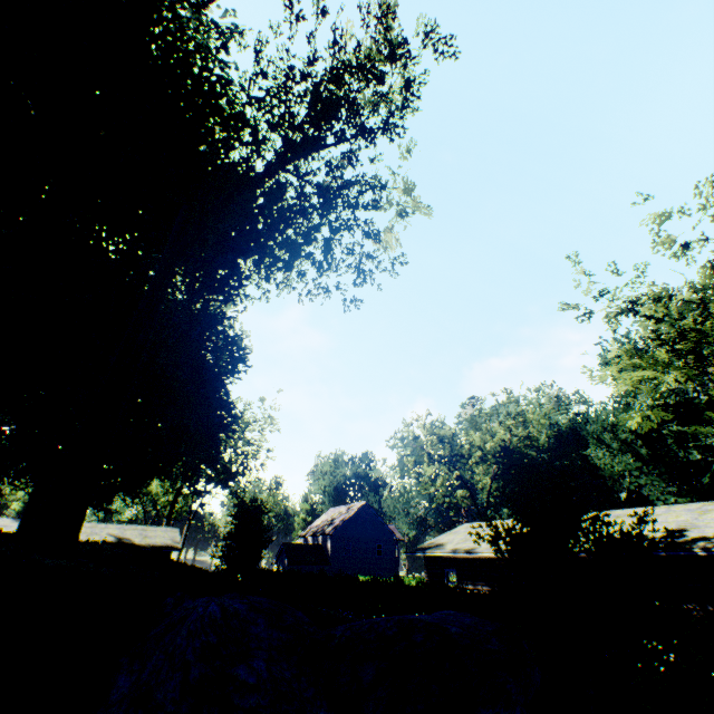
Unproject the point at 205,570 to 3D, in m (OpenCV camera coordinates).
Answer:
(-3.55, 5.02, 8.39)

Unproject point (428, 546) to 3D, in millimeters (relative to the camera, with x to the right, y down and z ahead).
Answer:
(5086, 13366, 25234)

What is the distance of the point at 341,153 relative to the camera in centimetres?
1351

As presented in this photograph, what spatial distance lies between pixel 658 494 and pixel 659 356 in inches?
1282

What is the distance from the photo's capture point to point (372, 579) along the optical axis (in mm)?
16891

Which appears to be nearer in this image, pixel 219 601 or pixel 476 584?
pixel 219 601

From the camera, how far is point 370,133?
1208cm

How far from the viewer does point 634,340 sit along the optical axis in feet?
205

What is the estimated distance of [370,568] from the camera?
47719mm

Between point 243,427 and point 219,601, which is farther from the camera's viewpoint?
point 243,427

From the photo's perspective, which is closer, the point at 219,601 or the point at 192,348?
the point at 219,601

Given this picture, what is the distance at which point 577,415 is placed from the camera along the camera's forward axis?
68.9 meters

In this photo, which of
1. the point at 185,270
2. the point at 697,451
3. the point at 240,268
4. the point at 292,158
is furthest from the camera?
the point at 697,451

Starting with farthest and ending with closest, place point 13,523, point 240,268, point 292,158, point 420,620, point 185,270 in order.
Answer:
point 13,523
point 240,268
point 185,270
point 292,158
point 420,620

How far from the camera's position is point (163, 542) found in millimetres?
35125

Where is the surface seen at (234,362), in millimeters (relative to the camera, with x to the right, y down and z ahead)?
(-10095, 415, 29500)

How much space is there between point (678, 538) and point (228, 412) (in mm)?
34585

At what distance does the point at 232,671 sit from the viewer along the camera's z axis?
4480mm

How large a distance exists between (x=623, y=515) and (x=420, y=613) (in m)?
14.0

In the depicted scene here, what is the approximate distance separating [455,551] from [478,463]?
2353 cm

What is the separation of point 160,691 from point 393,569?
52.1 meters

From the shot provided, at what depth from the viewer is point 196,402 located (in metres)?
26.0

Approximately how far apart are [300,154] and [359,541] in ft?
161
